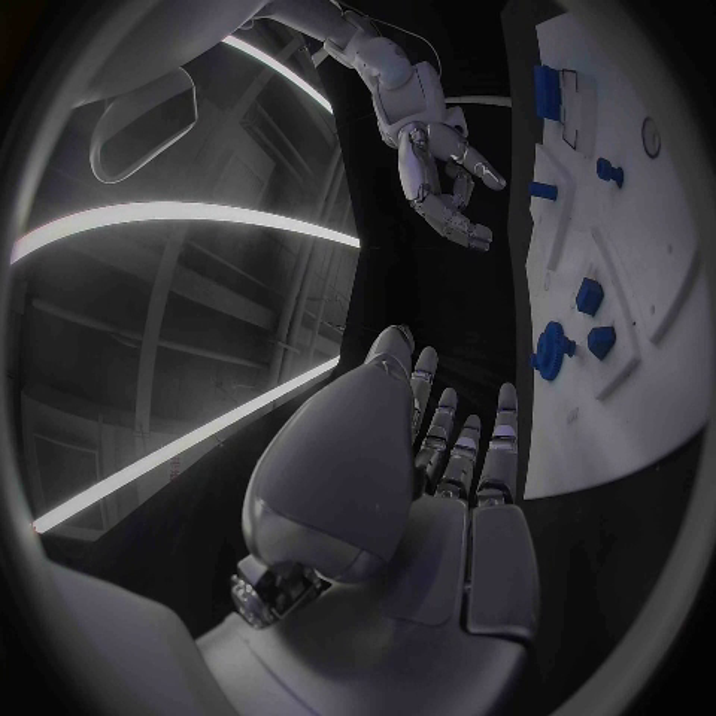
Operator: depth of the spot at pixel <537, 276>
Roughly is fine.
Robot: 25 centimeters
